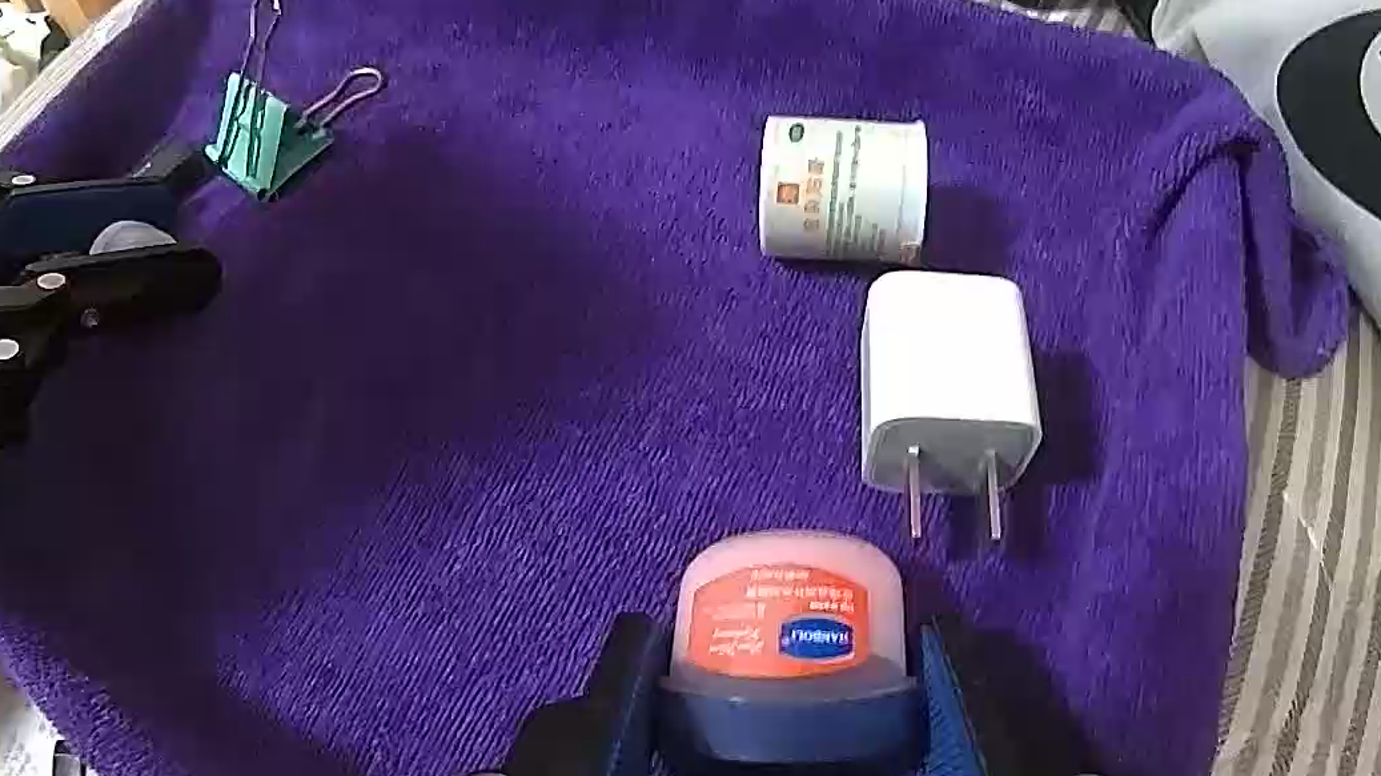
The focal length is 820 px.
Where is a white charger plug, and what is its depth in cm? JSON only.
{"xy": [944, 340], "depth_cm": 12.6}
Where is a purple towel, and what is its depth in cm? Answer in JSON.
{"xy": [301, 538], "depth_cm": 13.4}
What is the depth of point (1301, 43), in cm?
14.6
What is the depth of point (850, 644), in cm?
10.8
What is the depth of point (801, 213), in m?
0.149
